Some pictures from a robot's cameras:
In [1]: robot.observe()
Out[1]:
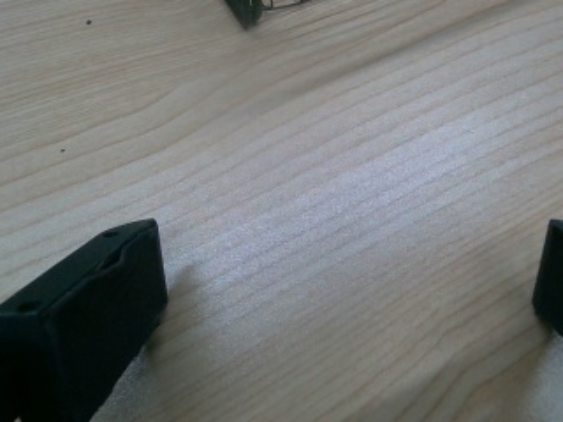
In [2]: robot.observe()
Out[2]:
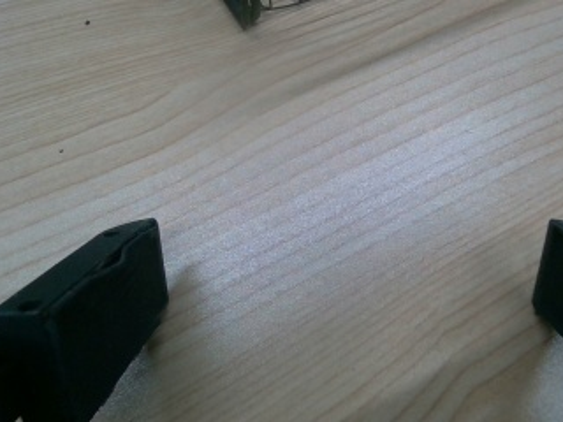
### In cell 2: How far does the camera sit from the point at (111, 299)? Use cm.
7.0 centimeters

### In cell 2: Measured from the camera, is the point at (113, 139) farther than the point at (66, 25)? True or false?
False

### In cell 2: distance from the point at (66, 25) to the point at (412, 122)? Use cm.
13.4 centimeters

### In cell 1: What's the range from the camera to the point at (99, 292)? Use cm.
6.8 centimeters

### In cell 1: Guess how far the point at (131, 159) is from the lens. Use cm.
12.1 centimeters

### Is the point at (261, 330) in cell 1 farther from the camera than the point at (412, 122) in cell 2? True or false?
False

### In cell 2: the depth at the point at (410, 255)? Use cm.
10.1 centimeters

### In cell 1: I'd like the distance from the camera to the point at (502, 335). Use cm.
9.0 centimeters

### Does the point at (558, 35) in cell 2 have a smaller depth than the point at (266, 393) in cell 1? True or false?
False

